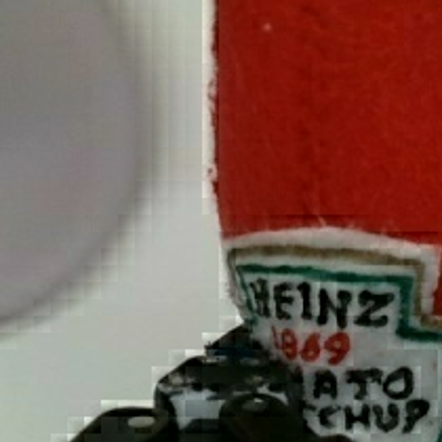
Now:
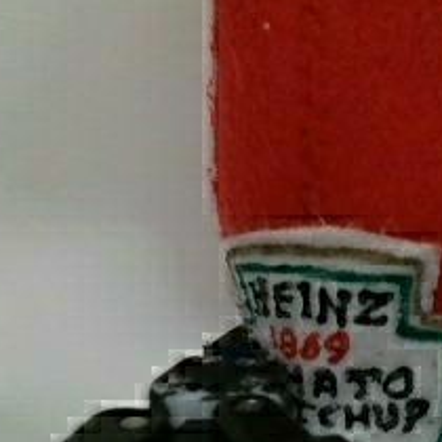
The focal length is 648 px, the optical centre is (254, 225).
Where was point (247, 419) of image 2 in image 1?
on the gripper
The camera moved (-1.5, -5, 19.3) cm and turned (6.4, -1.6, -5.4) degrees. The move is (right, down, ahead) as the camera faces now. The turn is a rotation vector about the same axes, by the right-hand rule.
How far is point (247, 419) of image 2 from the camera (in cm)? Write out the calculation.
Match in image 1: it moves with the camera, so can't triangulate
Estimated depth: about 10.5 cm
